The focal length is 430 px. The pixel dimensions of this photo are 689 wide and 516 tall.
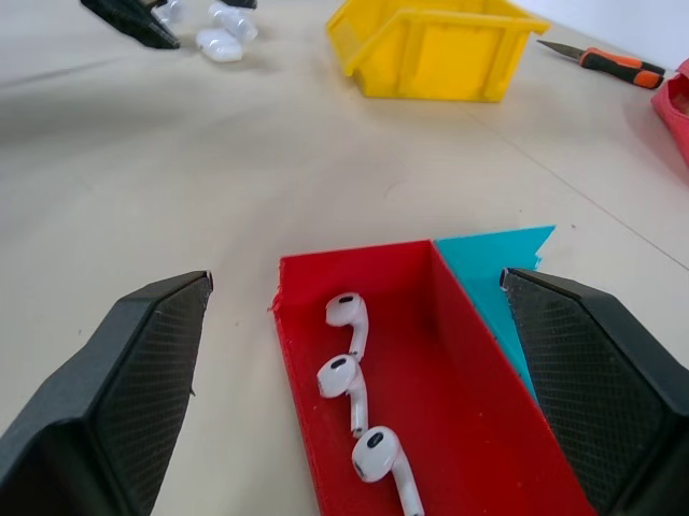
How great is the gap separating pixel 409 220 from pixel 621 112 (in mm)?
358

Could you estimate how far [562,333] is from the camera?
3.07 inches

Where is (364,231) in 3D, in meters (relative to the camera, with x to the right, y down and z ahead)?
(0.017, -0.015, 0.261)

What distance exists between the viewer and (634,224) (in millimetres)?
305

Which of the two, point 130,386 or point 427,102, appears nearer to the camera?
point 130,386

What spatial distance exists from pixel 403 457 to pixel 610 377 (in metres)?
0.108

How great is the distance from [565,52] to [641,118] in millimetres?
190

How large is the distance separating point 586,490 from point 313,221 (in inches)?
8.19

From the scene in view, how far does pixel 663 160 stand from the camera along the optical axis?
0.390m

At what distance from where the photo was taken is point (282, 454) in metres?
0.161

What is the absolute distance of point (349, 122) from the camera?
1.203 feet

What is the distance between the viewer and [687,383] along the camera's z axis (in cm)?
5.9

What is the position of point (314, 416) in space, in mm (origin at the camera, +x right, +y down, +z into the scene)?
(-9, 66, 173)

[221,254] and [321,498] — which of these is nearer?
[321,498]

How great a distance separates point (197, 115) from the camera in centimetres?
34.1

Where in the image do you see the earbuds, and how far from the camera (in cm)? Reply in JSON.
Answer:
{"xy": [347, 376], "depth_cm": 17.6}

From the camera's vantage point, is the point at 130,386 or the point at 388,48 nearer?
the point at 130,386

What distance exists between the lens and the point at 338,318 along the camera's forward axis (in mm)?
198
